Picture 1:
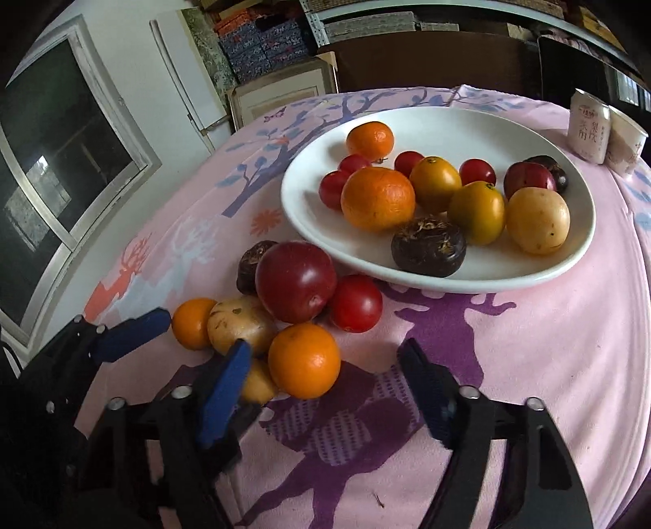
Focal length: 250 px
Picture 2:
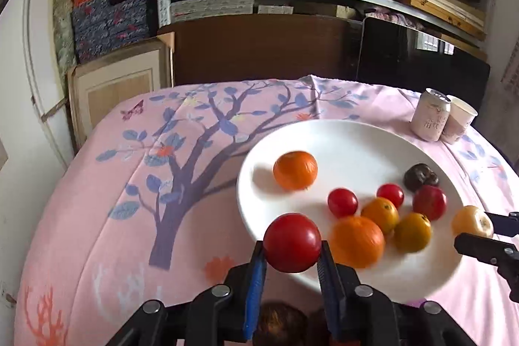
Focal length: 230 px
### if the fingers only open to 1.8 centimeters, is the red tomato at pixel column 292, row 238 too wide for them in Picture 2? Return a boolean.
true

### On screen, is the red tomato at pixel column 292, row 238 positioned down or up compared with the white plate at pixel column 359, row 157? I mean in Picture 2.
down

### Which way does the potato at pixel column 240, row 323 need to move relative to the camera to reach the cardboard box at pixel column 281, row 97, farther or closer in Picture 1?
farther

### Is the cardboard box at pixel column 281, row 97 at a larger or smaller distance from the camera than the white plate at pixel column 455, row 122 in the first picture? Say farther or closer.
farther

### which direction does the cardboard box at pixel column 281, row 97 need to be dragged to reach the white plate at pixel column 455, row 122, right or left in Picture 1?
right

